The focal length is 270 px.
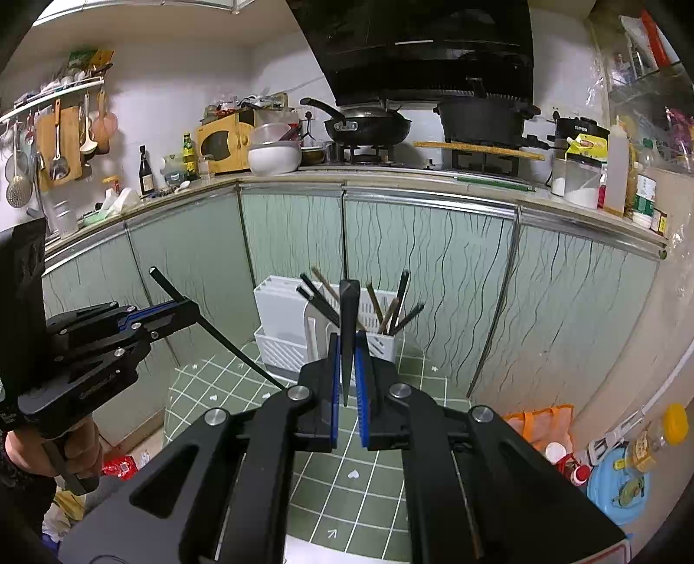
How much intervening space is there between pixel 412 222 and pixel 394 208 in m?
0.055

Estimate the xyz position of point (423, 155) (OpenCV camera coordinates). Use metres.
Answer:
(0.354, -0.543, 1.064)

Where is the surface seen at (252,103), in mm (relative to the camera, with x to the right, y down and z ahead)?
(-402, -760, 938)

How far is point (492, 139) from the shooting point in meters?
0.611

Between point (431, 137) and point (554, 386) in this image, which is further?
point (431, 137)

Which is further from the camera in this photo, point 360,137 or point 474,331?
point 360,137

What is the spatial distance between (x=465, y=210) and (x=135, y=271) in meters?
0.915

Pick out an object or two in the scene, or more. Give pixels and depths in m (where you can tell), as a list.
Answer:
- holder (282, 321): 0.430 m
- yellow microwave (224, 145): 1.060 m
- white paper (318, 552)

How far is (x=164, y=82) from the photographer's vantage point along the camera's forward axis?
84.5 centimetres

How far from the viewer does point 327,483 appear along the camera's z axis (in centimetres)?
29.8

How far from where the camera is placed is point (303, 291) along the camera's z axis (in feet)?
1.071

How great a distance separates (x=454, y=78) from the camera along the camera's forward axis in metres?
0.758

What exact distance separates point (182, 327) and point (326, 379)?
12.7cm

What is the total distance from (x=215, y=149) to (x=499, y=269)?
1291 millimetres

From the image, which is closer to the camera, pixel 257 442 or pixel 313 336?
pixel 257 442

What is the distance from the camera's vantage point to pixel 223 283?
949mm

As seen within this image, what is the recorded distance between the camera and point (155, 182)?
1.022 metres

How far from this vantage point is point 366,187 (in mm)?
652
